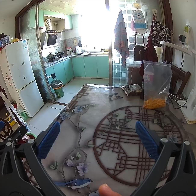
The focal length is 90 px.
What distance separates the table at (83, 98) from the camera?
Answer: 62.0 centimetres.
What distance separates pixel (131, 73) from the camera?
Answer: 109.5 centimetres.
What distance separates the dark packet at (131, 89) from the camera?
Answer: 61.8 centimetres.
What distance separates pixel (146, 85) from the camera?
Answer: 45.2 centimetres.
